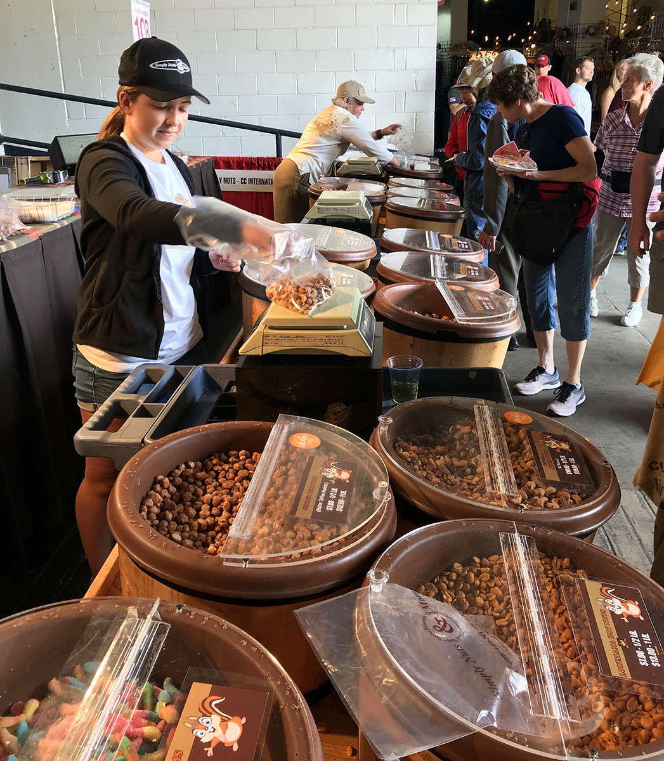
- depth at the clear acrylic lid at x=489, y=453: 177 centimetres
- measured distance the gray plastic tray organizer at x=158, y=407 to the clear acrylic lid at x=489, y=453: 79 centimetres
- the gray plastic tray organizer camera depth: 197 centimetres
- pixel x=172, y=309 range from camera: 242 centimetres
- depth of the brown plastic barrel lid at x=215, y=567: 137 centimetres
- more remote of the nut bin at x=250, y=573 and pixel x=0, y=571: pixel x=0, y=571
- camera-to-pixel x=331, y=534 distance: 147 centimetres
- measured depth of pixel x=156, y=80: 209 centimetres
